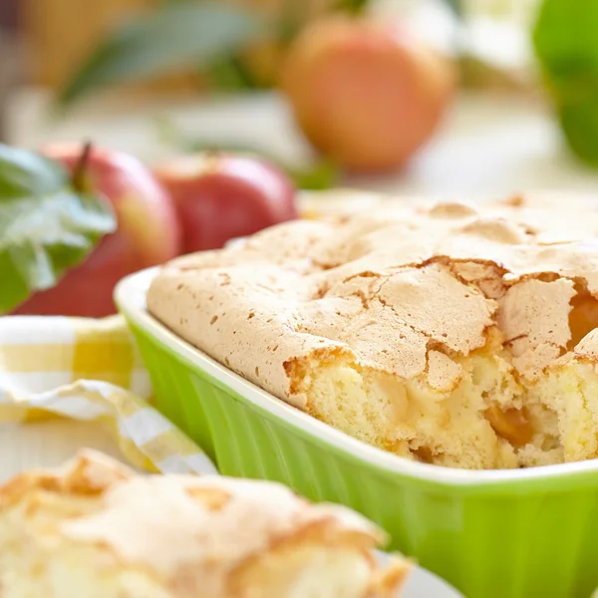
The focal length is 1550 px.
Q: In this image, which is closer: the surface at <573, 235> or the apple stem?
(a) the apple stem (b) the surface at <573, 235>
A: (b)
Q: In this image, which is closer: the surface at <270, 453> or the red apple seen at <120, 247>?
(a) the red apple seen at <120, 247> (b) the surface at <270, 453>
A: (b)
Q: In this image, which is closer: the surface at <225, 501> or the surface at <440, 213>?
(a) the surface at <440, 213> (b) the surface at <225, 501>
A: (b)
